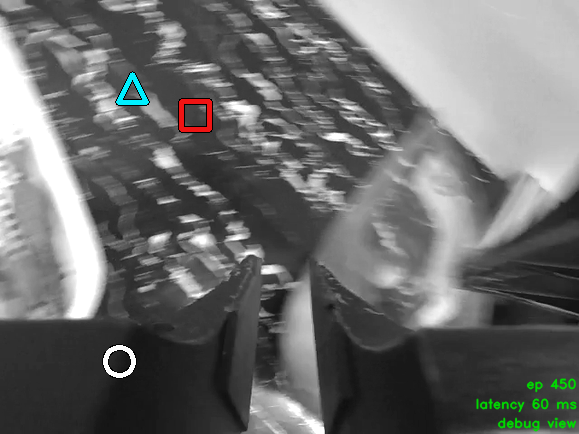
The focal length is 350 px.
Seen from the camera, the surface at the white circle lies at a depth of 3.2 cm.
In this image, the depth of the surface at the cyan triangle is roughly 43.9 cm.
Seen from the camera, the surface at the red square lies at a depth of 45.5 cm.
